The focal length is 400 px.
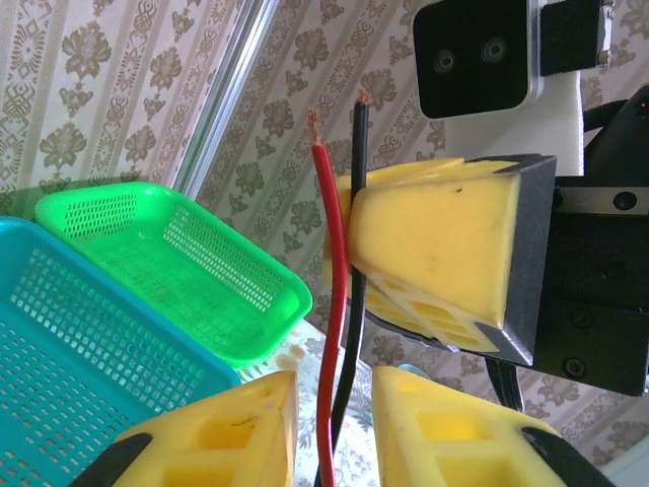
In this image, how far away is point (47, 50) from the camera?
44.8cm

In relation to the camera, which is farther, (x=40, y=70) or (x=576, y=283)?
(x=40, y=70)

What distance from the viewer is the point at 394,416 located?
0.070 meters

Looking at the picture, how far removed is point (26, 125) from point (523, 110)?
0.560m

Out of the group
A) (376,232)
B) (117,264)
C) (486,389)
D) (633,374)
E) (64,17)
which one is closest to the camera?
(376,232)

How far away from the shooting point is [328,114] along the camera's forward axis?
0.717 metres

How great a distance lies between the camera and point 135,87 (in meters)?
0.587

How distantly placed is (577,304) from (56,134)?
61.5 cm

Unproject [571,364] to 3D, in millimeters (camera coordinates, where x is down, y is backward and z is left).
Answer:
(36, -118, -74)

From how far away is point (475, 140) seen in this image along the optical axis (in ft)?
0.525

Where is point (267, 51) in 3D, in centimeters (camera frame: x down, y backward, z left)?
(-35.5, -72.3, 11.2)

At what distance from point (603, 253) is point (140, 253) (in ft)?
2.259

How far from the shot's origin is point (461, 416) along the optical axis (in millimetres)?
72

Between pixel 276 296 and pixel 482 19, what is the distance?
0.597m

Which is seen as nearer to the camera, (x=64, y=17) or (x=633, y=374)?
(x=633, y=374)

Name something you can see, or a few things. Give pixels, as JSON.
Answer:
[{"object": "red cable", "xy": [338, 304]}]

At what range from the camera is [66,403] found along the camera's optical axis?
41.8cm

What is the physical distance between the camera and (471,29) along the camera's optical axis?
139mm
